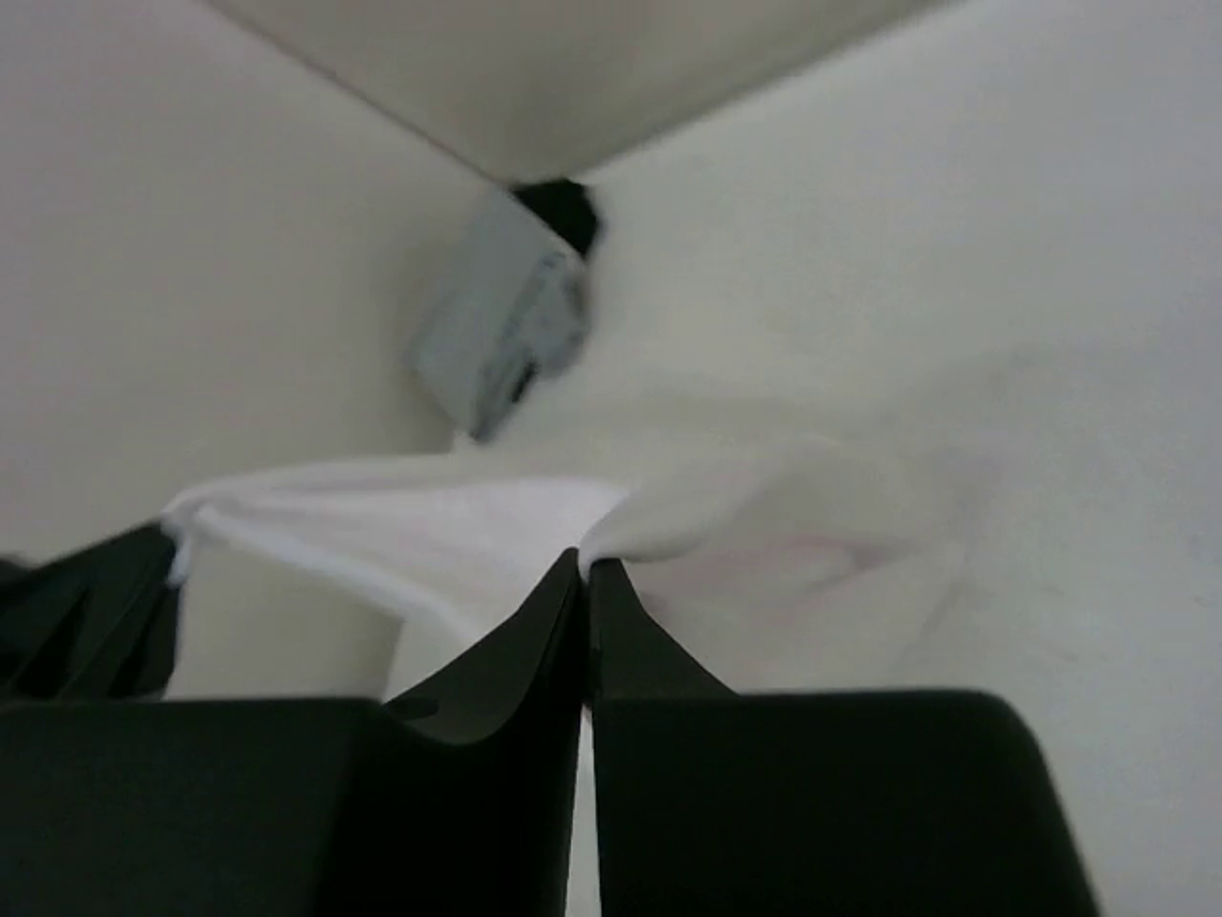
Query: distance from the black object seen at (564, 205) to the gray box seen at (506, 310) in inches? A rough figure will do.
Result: 5
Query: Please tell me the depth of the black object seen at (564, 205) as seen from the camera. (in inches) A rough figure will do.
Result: 30
